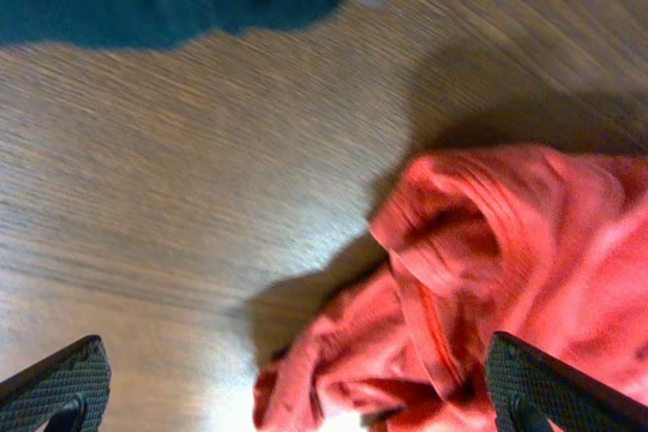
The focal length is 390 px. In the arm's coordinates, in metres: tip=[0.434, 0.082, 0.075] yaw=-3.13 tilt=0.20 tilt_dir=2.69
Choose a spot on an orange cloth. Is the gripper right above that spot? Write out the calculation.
Orange cloth: pixel (529, 233)
Spot straight below the gripper: (263, 196)
Offset right in the picture ≈ 0.096 m
Offset up in the picture ≈ -0.001 m
Picture right, in the arm's axes = (cos(yaw), sin(yaw)) = (cos(-3.13), sin(-3.13)) = (-1.000, -0.012)
Picture up, in the arm's axes = (-sin(yaw), cos(yaw)) = (0.012, -1.000)
Move = offset right × picture right + offset up × picture up = 0.096 × (-1.000, -0.012) + (-0.001) × (0.012, -1.000) = (-0.096, 0.000) m
Goal = tip + move = (0.434, 0.082) + (-0.096, 0.000) = (0.338, 0.082) m
Length of the move = √((-0.096)² + 0.000²) = 0.096 m
Lined up (within 0.02 m)? 0.096 ≥ 0.02, so no
